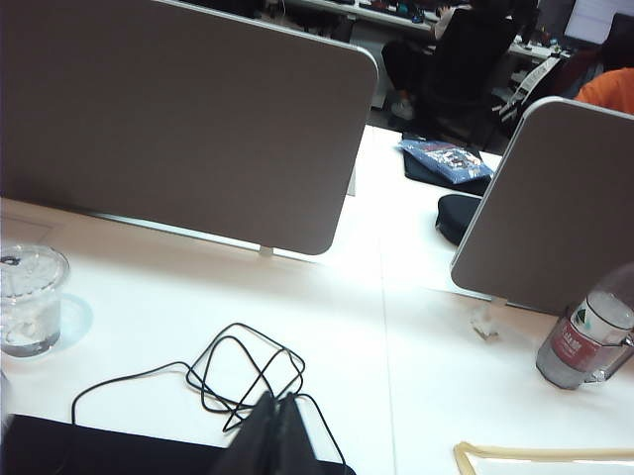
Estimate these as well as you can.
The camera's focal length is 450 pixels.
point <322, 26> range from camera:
353.4 centimetres
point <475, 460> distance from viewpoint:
52.1 centimetres
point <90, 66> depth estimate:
57.9 centimetres
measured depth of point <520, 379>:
64.1 centimetres
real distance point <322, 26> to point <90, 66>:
329.4 centimetres
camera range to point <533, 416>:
59.2 centimetres
